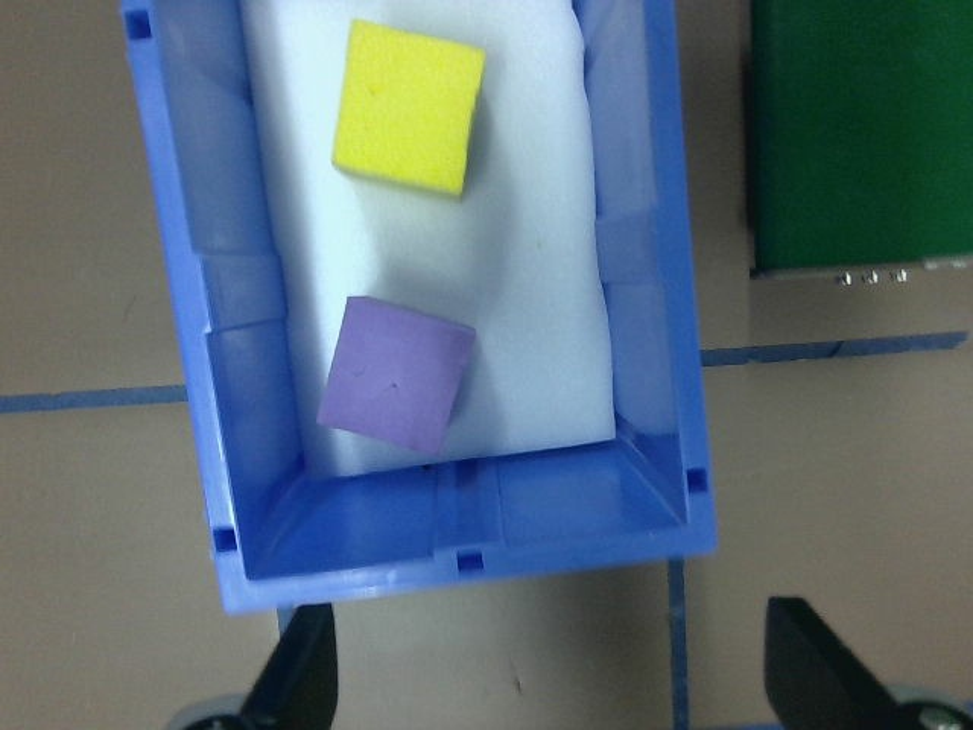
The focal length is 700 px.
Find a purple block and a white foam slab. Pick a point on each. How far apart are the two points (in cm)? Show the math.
Purple block: pixel (400, 361), depth ≈ 26.7 cm
White foam slab: pixel (502, 262), depth ≈ 31.0 cm
Offset in the image plane ≈ 5.9 cm
Depth offset = 31.0 - 26.7 = 4.3 cm
Total distance = sqrt(offset in the image plane^2 + depth offset^2) = sqrt(5.9^2 + 4.3^2) = 7.3 cm
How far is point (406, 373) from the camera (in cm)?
26.8
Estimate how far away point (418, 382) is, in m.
0.269
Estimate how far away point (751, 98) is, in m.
0.340
